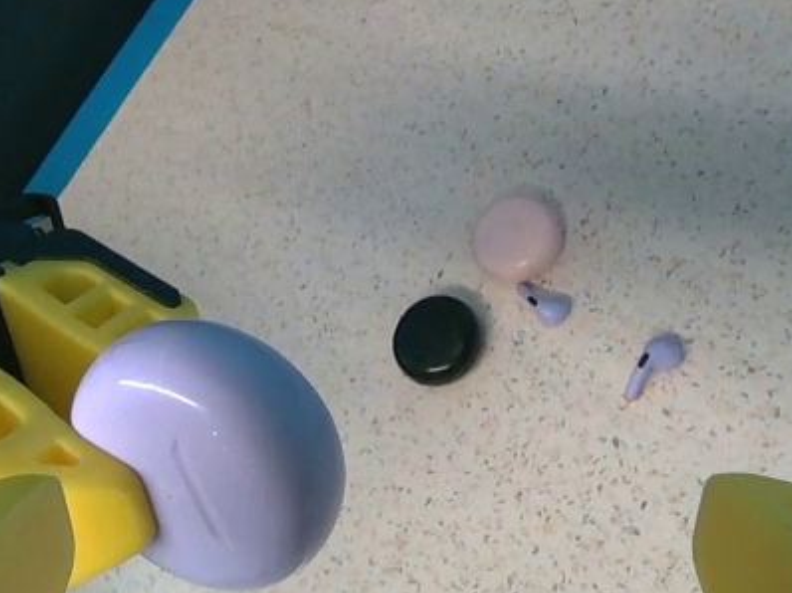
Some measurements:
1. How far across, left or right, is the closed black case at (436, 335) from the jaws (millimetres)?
It comes to 33 millimeters to the right.
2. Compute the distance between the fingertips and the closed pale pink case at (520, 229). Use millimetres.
330 millimeters, roughly.
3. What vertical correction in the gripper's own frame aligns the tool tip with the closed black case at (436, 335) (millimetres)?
Go 160 millimeters down.
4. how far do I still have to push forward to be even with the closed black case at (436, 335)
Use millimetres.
272 millimeters more.
